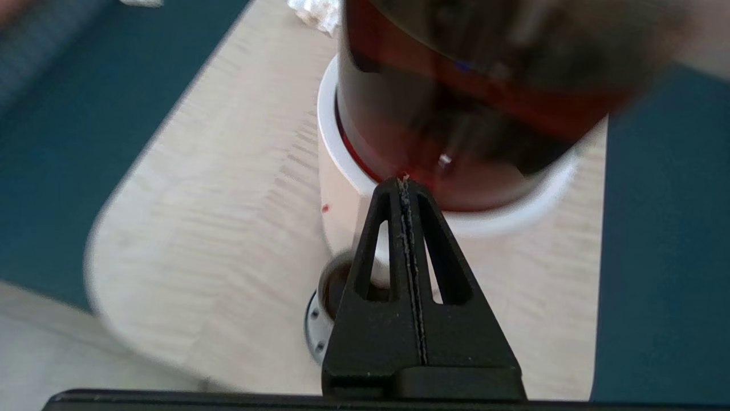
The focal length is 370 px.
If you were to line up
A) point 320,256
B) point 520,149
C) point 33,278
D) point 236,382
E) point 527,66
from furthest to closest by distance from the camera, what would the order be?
point 33,278, point 320,256, point 236,382, point 520,149, point 527,66

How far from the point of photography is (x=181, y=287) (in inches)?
17.54

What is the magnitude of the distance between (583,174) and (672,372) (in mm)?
539

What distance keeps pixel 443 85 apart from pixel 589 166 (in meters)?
0.52

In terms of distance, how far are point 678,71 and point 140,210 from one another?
1.45 meters

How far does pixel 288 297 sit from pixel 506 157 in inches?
13.30

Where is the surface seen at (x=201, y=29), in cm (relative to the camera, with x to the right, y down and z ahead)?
(-44.0, -47.3, 99.4)

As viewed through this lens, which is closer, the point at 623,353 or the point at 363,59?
the point at 363,59

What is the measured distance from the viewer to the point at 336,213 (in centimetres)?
33.1

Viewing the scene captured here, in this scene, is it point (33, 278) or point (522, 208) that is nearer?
point (522, 208)

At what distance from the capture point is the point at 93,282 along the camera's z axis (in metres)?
0.44

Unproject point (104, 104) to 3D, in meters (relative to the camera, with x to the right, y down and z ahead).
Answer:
(-0.614, -0.235, 0.867)

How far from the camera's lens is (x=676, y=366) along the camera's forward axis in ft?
2.50

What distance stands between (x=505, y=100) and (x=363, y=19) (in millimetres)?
72

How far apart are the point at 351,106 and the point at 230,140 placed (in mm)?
355

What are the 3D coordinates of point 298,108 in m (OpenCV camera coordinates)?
(-0.102, -0.148, 0.570)

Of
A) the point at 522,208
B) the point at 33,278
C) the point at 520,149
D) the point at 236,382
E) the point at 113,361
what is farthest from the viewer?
the point at 113,361

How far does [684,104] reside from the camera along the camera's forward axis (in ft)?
3.48

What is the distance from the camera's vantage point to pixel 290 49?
0.62m

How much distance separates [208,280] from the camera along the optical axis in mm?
451

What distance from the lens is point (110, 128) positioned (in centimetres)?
83.8

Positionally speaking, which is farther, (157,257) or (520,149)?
(157,257)

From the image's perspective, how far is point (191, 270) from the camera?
45.5 cm
